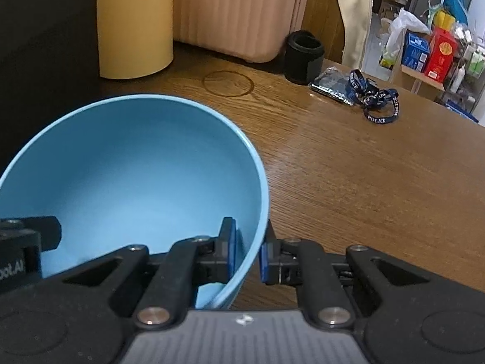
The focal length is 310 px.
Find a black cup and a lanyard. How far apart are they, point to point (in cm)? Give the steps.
Black cup: pixel (303, 58), depth ≈ 46.3 cm
Lanyard: pixel (373, 99), depth ≈ 46.2 cm
Gap across the image ≈ 13.1 cm
Depth gap = 46.3 - 46.2 = 0.1 cm
Total distance = √(gap across the image² + depth gap²) = √(13.1² + 0.1²) = 13.1 cm
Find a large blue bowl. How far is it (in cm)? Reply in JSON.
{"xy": [129, 169], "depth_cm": 19.2}
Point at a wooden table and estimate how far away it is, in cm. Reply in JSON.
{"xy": [369, 177], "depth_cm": 35.5}
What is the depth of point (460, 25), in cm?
156.9
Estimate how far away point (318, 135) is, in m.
0.403
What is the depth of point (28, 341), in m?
0.039
